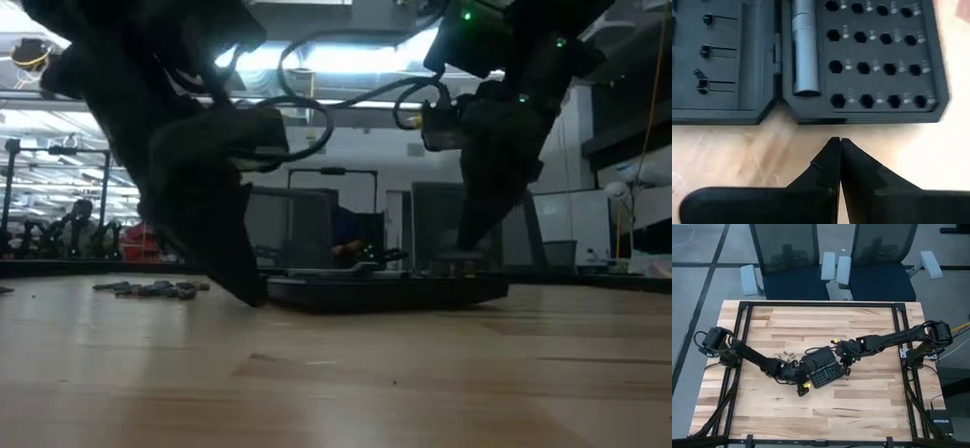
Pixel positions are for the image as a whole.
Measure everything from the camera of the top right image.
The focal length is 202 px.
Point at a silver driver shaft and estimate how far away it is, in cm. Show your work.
Location: (802, 50)
Edges: (795, 48), (816, 47)
Apparent size = √((816 - 795)² + (48 - 47)²) = 21 px
Actual size ≈ 1.0 cm
Depth = focal length × actual size / apparent size = 202 × 1.0 / 21 = 9.6 cm
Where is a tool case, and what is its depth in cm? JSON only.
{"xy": [769, 56], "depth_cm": 9.9}
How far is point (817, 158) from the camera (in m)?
0.078
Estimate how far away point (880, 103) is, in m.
0.102
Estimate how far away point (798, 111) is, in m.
0.093
